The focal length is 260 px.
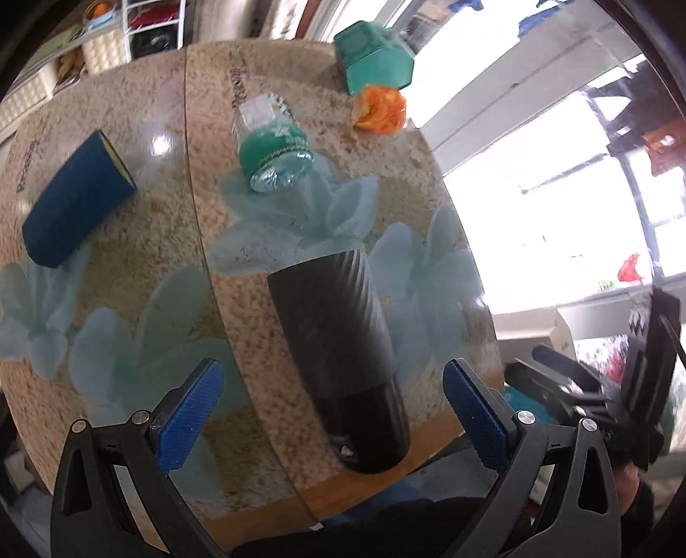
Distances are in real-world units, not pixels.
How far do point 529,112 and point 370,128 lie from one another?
426mm

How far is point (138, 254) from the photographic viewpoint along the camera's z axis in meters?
0.182

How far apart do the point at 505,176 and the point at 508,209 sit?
0.928 feet

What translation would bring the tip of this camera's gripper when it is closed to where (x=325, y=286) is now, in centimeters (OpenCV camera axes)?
(-0.7, -3.3, 3.4)

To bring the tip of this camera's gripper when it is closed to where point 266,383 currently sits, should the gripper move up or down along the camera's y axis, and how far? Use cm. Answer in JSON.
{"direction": "down", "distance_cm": 5.0}

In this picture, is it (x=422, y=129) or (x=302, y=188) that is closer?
(x=302, y=188)

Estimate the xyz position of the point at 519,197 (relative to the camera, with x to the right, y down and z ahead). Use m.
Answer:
(1.416, -0.683, 1.617)

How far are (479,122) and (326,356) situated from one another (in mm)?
662

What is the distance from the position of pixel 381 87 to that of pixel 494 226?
173.8 centimetres

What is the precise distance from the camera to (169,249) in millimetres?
195

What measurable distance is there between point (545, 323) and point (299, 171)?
0.466 m

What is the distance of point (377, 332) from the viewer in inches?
7.00

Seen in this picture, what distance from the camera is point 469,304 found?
31.5cm

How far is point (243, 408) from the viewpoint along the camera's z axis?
198mm

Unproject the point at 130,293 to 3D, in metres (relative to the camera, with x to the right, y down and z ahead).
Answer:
(-0.179, 0.007, 0.175)

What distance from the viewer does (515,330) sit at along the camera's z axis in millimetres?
414

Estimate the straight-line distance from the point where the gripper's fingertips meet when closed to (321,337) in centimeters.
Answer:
3.7

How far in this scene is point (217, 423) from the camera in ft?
0.611

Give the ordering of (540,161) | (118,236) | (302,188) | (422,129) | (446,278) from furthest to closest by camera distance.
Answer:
(540,161) > (422,129) > (446,278) > (302,188) > (118,236)

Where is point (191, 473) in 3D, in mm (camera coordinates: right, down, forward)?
(-133, 172, 165)

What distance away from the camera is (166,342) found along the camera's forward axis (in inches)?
7.18

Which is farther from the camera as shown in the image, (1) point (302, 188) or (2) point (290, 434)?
(1) point (302, 188)

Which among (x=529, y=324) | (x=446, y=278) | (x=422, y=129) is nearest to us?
(x=446, y=278)

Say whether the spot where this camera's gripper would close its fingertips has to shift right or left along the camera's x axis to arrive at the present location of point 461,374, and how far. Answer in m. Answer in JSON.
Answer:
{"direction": "right", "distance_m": 0.050}

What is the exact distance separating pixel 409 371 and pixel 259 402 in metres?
0.157

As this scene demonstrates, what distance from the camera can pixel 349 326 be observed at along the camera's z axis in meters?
0.167

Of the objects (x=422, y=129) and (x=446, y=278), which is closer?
(x=446, y=278)
